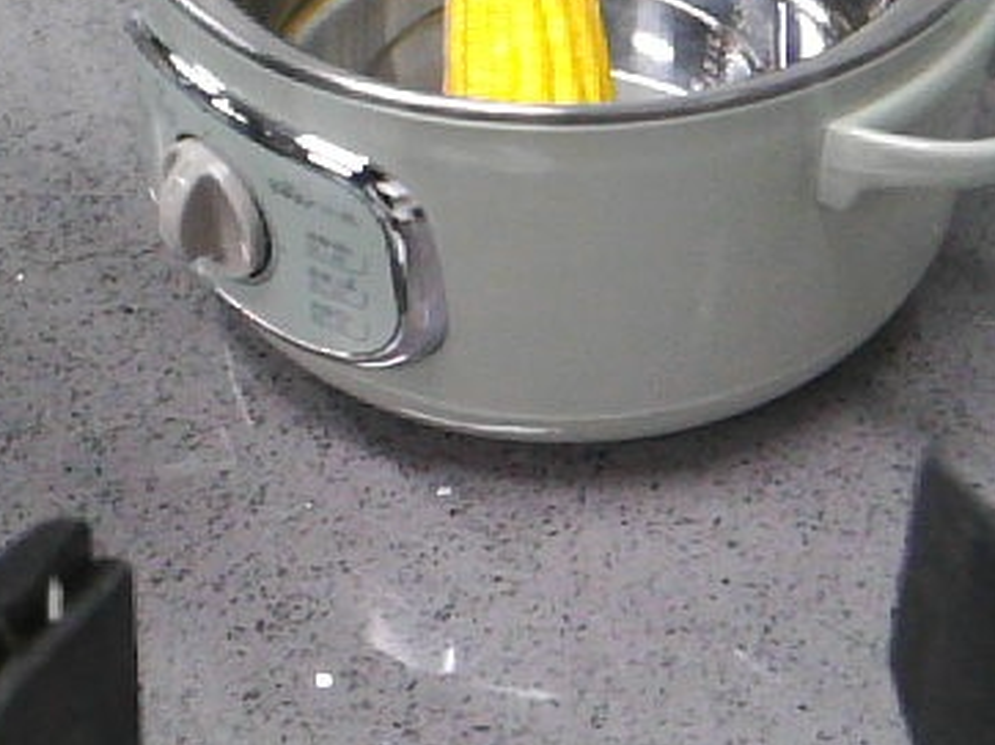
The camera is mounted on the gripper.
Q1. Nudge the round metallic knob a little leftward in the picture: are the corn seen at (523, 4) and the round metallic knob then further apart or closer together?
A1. Further apart

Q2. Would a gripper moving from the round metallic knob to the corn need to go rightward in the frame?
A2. Yes

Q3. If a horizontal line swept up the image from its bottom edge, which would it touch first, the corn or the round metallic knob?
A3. The round metallic knob

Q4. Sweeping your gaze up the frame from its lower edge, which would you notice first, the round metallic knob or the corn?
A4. The round metallic knob

